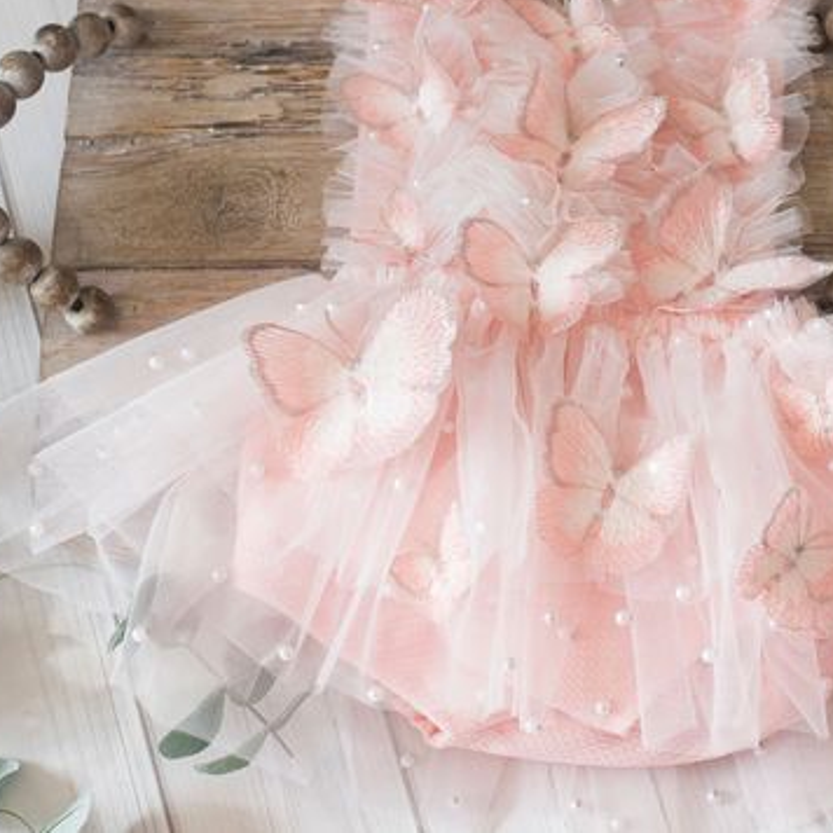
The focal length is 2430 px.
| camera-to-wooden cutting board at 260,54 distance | 41.0 inches. |
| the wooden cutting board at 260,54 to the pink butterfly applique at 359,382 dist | 7.0 inches. |
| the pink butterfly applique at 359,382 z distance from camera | 37.0 inches. |
